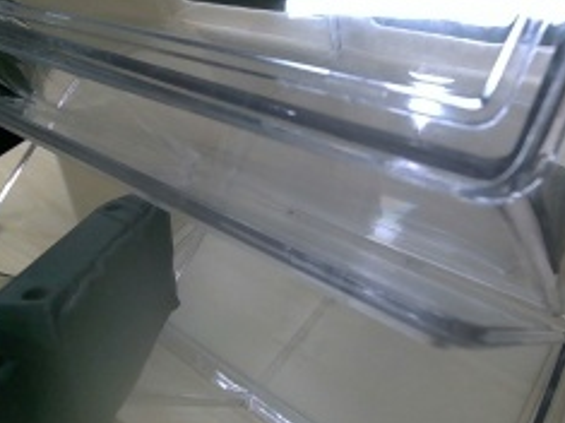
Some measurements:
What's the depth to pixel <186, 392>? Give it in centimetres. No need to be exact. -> Pixel <186, 392> sits 28cm from the camera.
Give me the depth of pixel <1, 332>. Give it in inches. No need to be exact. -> The distance from the camera to pixel <1, 332> is 3in.
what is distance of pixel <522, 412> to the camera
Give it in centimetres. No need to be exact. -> The camera is separated from pixel <522, 412> by 23cm.
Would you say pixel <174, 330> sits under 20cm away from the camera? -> No
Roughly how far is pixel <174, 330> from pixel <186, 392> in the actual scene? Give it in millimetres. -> The direct distance between pixel <174, 330> and pixel <186, 392> works out to 42mm.
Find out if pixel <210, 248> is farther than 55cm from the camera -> No
